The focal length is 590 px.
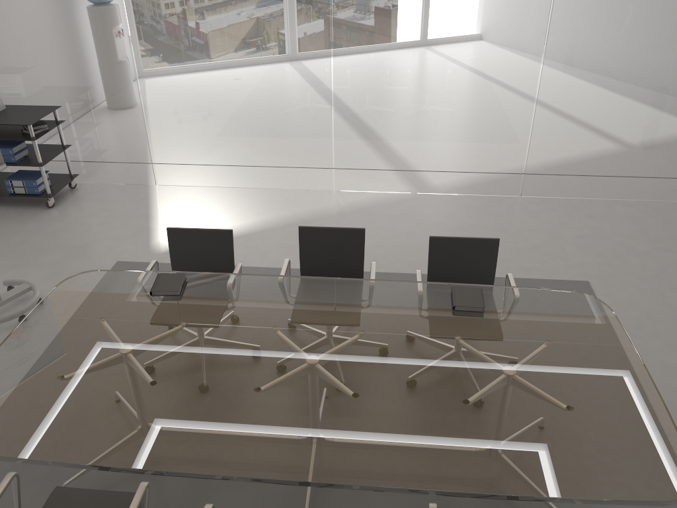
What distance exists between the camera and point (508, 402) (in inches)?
97.9

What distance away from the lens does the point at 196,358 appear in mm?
2743

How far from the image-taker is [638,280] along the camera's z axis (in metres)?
4.57

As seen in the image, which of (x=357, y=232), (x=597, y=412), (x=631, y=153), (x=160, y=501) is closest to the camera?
(x=597, y=412)

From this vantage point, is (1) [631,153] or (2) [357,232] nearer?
(2) [357,232]

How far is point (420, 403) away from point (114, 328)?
1.56 m

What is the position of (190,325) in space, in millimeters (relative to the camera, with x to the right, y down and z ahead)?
(-746, 359, 2958)

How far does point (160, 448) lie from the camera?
90.3 inches

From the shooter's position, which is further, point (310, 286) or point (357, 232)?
point (357, 232)

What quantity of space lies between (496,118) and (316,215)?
191 centimetres

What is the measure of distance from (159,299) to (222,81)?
3.05 metres

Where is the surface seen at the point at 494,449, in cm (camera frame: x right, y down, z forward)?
(60, 76, 228)

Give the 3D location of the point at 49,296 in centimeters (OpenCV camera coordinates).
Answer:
(-157, 23, 318)

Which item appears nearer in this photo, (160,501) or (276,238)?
(160,501)

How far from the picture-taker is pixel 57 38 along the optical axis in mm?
5483

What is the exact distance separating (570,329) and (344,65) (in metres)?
3.42

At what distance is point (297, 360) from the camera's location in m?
2.73

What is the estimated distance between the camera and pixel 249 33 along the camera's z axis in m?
5.30

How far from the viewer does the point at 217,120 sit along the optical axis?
5754mm

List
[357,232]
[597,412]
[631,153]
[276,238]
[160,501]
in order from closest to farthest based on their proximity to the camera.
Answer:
[597,412], [160,501], [357,232], [276,238], [631,153]

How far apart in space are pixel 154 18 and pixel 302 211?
86.6 inches

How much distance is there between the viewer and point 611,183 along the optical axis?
572 cm

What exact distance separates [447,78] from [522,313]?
3006 millimetres
